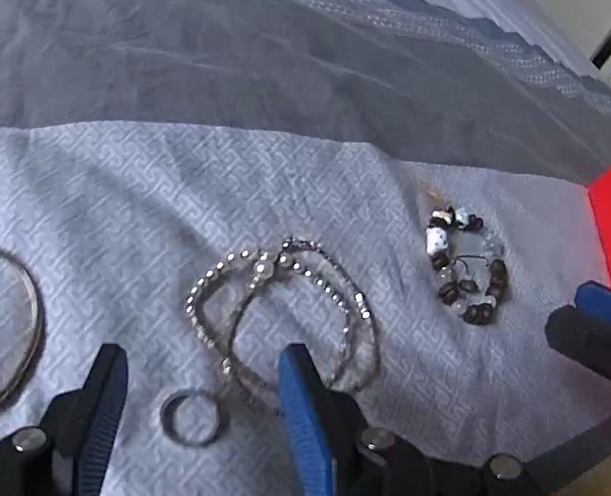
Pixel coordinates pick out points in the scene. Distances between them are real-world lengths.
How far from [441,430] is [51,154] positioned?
0.207m

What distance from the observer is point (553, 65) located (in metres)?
0.511

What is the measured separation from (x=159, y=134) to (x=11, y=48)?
110 millimetres

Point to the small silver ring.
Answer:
(192, 419)

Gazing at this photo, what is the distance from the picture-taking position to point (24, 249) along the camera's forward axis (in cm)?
14.2

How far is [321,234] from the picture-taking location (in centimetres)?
20.1

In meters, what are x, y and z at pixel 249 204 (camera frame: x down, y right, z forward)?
(-0.019, -0.024, 0.193)

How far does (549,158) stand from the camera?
1.112ft

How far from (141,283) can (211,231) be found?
0.038 m

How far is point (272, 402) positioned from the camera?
0.500 ft

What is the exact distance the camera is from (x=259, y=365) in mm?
158

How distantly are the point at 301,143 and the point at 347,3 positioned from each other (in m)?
0.206

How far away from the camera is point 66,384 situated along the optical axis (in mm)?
128

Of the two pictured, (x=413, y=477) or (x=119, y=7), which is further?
(x=119, y=7)

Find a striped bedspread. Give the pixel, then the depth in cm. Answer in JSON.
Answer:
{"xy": [138, 186], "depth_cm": 17.6}

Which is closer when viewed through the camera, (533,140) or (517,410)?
(517,410)

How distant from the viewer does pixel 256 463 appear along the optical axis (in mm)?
139

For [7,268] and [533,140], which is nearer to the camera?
[7,268]

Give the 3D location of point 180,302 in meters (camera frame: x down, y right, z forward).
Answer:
(0.020, -0.045, 0.158)
